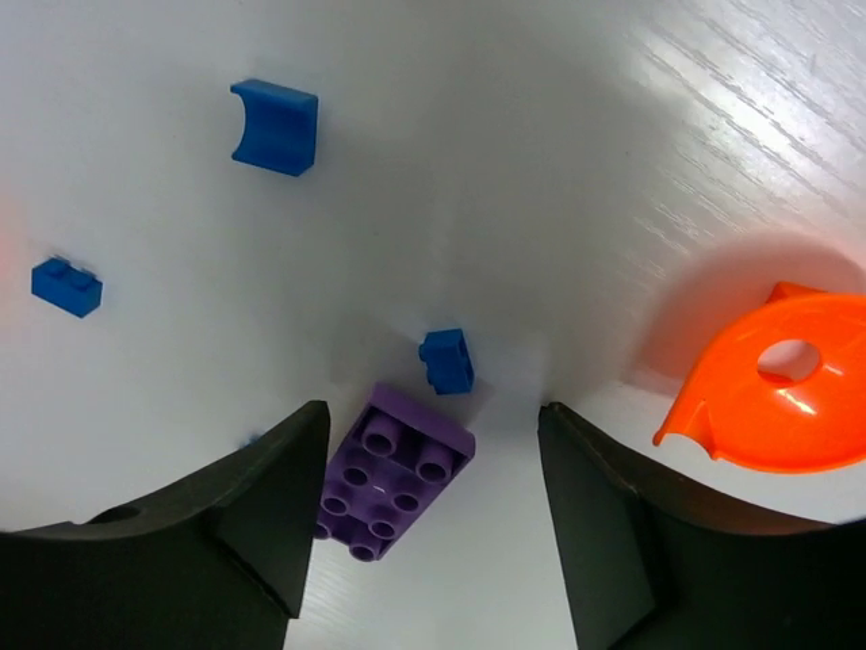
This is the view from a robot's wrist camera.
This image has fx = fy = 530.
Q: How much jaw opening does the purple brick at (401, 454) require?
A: about 3.1 cm
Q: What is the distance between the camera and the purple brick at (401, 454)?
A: about 14.9 cm
